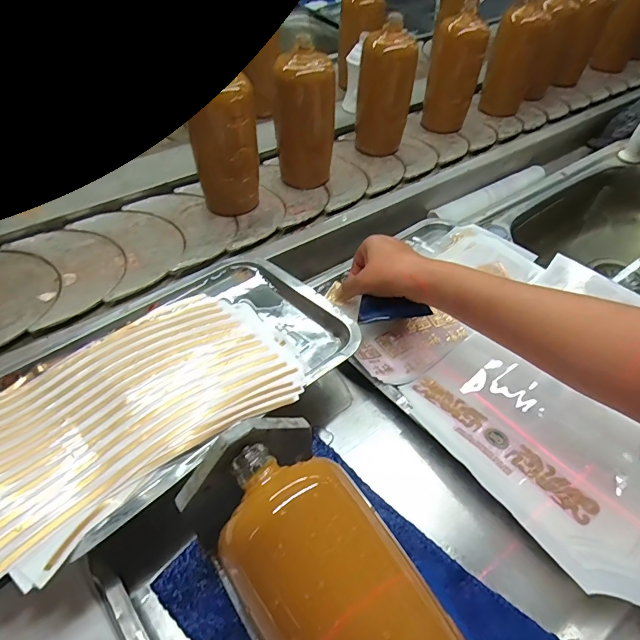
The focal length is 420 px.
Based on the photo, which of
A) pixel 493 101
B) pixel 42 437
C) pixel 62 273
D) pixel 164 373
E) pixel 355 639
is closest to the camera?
pixel 355 639

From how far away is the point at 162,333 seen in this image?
0.411m

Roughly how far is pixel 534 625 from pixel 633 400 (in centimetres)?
17.0

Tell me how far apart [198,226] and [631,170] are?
766 mm

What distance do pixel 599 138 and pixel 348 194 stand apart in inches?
24.95

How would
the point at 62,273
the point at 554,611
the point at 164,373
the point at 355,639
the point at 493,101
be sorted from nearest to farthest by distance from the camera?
the point at 355,639
the point at 554,611
the point at 164,373
the point at 62,273
the point at 493,101

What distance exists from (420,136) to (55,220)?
611 mm

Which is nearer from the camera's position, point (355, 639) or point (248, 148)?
point (355, 639)

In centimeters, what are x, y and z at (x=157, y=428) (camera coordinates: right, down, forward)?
(-13.0, 8.7, 34.1)

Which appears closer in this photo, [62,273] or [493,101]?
[62,273]

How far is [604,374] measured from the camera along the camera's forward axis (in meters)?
0.308

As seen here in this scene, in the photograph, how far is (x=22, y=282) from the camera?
0.496 m

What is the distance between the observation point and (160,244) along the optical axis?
0.546 metres

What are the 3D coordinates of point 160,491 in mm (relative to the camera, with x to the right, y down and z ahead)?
(-110, 118, 292)

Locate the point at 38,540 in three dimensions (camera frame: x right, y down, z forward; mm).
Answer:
(-178, 140, 269)

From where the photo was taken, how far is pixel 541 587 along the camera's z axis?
30.6cm

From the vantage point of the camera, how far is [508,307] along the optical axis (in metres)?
0.348

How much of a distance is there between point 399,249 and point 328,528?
292 mm

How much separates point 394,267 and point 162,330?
234mm

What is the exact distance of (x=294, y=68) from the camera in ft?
1.786

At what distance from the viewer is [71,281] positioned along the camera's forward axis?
498mm

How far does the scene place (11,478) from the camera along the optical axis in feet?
0.977

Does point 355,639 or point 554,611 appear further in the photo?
point 554,611
